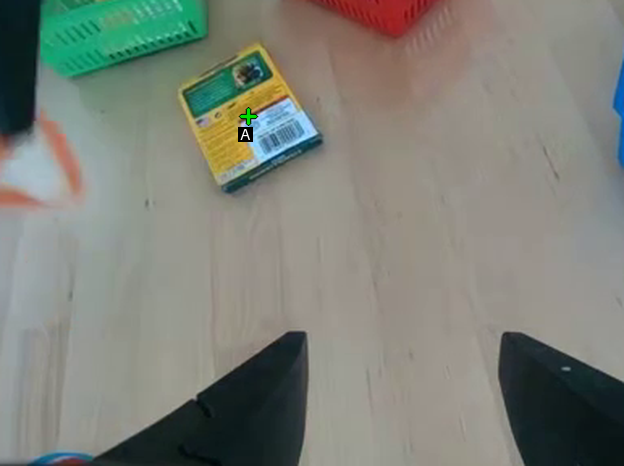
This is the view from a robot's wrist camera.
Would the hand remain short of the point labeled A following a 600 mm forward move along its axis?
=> no
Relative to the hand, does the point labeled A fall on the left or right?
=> Relative to my fingers, the point labeled A is on my left.
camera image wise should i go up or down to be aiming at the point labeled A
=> As shown by the wrist cam, the gripper reaches the point labeled A in aim by moving up.
